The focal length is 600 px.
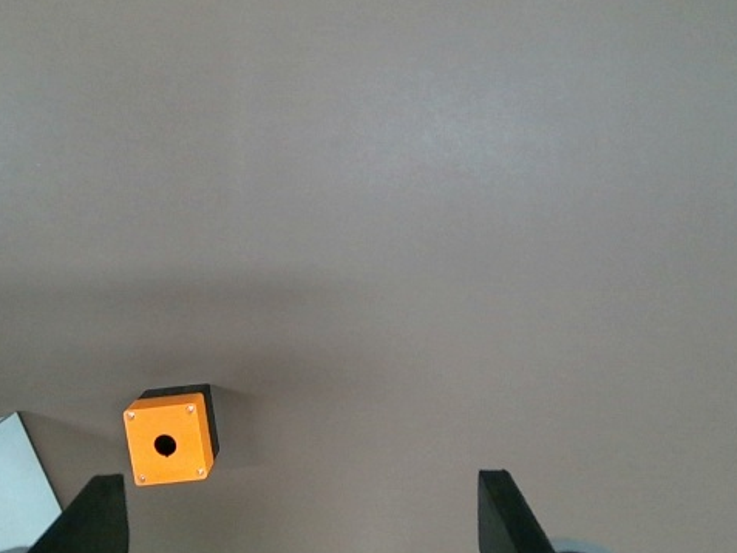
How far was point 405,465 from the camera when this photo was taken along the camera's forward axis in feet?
2.11

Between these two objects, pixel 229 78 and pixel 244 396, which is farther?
pixel 244 396

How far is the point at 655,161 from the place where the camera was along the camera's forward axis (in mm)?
604

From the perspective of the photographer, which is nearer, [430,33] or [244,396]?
[430,33]

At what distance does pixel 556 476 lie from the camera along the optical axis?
652 millimetres

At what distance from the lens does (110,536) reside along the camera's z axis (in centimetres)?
13.8

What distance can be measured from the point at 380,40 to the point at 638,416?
1.544 feet

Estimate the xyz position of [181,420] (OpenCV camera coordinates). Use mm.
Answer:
(-178, 137, 564)

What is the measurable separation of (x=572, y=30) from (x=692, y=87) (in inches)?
5.22

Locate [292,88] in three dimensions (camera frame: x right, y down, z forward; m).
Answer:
(-0.075, -0.185, 0.581)

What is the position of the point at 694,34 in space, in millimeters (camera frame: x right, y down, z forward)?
(317, -236, 587)

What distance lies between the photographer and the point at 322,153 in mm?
591

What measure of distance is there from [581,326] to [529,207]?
136mm

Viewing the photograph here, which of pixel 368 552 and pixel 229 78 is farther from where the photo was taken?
pixel 368 552

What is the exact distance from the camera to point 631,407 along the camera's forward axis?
643 millimetres

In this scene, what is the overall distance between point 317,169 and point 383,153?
0.07m

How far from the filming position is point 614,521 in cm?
66.3

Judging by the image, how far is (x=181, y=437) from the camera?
0.57m

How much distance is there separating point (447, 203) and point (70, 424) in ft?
1.51

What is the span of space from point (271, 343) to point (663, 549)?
48.4 centimetres

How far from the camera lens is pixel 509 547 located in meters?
0.12
